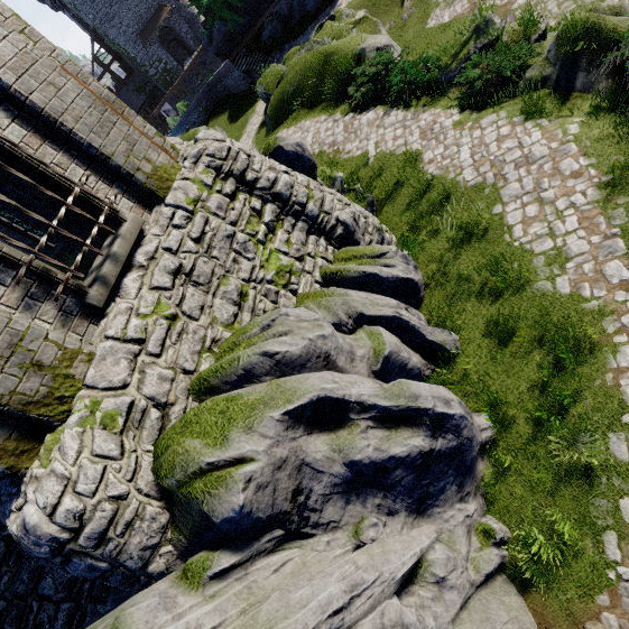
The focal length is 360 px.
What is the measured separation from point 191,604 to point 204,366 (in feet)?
9.15

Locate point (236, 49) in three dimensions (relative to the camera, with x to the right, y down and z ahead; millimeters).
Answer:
(-7169, -24260, 33974)

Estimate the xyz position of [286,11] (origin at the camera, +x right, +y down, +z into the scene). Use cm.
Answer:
(-215, -2356, 2887)

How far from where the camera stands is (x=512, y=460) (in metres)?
5.46

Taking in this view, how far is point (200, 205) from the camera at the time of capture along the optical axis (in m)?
6.41

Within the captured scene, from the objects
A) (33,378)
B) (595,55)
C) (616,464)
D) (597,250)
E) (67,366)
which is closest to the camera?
(33,378)

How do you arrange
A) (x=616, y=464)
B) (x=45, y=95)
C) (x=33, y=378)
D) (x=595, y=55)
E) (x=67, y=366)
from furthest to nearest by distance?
(x=595, y=55) > (x=45, y=95) > (x=616, y=464) > (x=67, y=366) > (x=33, y=378)

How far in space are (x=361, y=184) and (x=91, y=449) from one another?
9.62 metres

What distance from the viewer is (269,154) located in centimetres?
886

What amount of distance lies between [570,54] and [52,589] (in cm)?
1483

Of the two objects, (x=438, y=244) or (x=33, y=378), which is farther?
(x=438, y=244)

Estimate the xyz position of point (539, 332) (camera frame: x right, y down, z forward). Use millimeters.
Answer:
(3916, 321, 6156)

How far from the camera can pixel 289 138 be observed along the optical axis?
8.83 m

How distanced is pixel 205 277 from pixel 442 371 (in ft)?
15.0

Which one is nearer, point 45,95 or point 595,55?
point 45,95

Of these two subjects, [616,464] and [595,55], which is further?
[595,55]

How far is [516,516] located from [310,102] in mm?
17803

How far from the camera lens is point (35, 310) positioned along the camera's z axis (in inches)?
176

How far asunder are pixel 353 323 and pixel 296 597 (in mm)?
4205

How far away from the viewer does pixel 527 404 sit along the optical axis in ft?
18.8

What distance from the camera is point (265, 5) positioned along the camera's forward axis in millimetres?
34173

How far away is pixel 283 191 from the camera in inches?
298

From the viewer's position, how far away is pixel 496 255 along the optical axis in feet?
24.5
